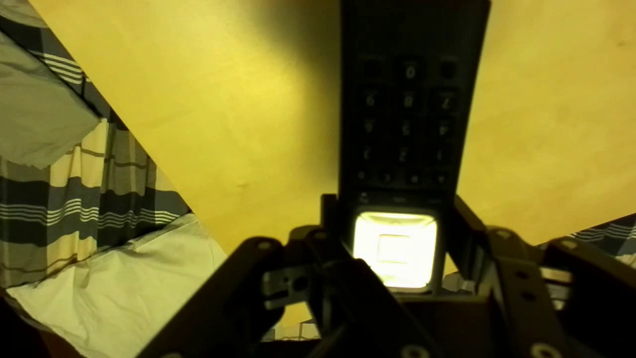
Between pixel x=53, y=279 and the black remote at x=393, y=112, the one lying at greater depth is pixel x=53, y=279.
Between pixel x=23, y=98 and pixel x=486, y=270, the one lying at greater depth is pixel x=23, y=98.
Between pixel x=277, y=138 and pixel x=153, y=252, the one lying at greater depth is pixel x=153, y=252.
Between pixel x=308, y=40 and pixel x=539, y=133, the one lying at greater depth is pixel x=539, y=133.
